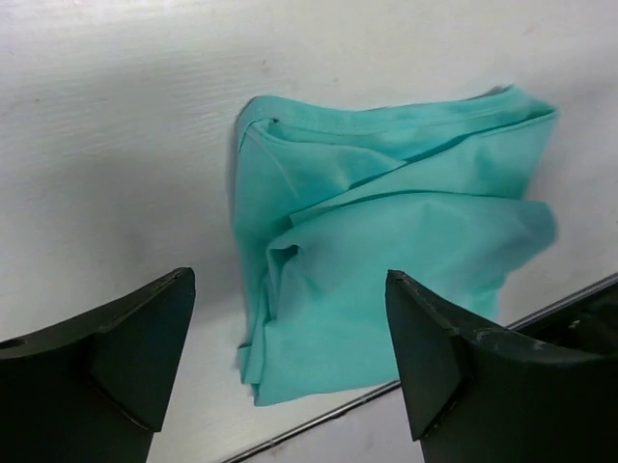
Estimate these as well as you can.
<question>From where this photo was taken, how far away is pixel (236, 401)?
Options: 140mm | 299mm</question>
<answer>299mm</answer>
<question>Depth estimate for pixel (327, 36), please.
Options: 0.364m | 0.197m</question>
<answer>0.197m</answer>
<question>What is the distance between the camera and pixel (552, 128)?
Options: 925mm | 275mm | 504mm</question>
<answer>275mm</answer>
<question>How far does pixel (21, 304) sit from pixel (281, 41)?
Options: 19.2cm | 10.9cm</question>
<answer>19.2cm</answer>
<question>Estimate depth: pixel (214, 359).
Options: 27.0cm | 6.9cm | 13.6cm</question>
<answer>27.0cm</answer>
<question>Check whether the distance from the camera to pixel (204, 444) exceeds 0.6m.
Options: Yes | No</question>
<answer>No</answer>
